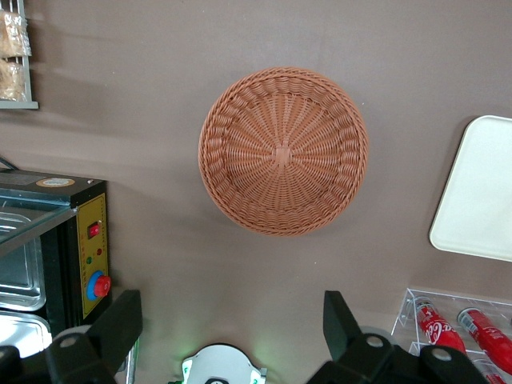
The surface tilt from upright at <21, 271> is 88 deg.
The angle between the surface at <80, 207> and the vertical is 1 deg.
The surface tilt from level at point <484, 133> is 2 deg.
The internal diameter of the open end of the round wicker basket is 11 in.
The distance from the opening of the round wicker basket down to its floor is 2 in.
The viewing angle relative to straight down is 16 deg.
